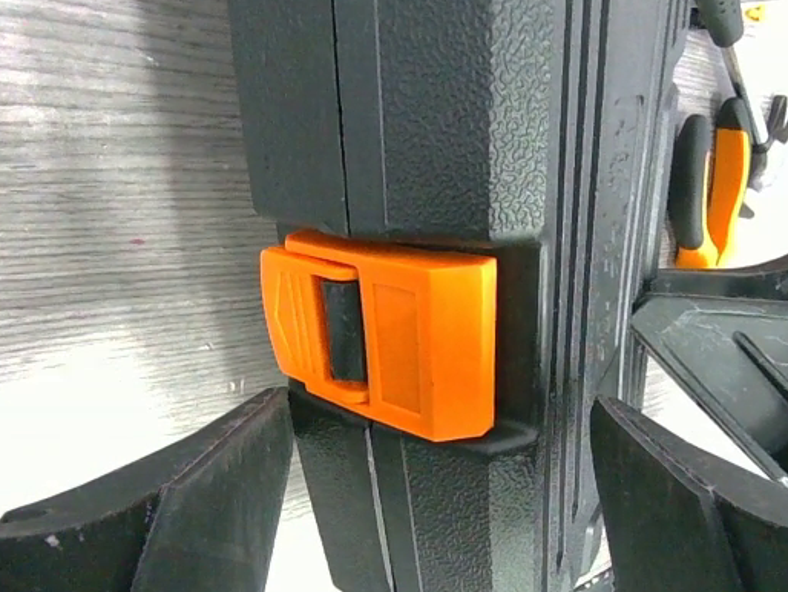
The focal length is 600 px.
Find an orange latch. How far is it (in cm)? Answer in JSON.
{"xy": [426, 301], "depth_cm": 11.0}
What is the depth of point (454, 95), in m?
0.099
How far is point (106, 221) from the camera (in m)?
0.159
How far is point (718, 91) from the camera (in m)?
0.320
